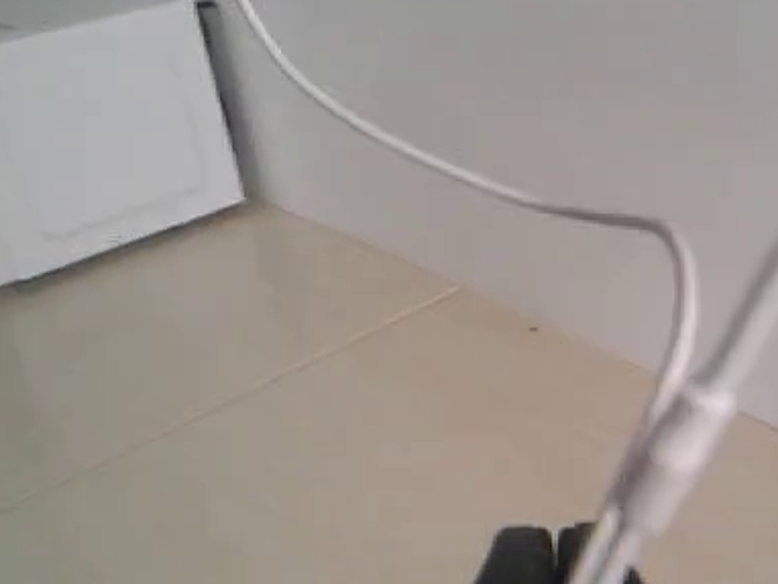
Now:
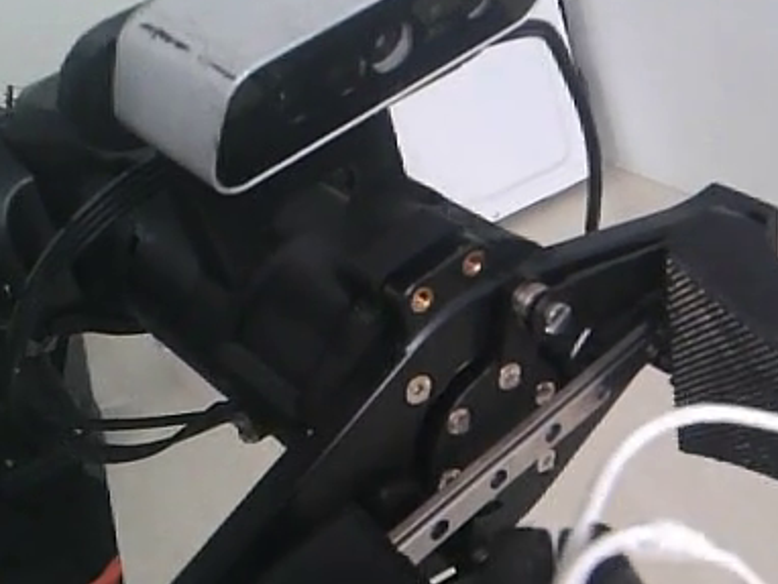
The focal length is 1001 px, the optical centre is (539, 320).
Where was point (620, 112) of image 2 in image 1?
[264, 144]
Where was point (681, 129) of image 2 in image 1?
[325, 164]
